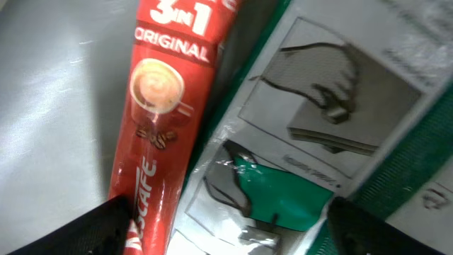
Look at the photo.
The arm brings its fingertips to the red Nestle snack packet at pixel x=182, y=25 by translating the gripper 13 millimeters to the left, 69 millimeters up and 4 millimeters forward.
